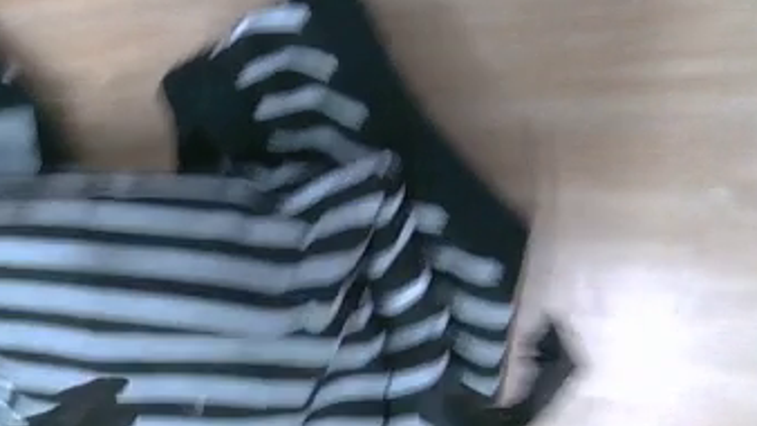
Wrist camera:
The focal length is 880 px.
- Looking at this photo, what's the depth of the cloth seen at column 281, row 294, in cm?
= 18.0
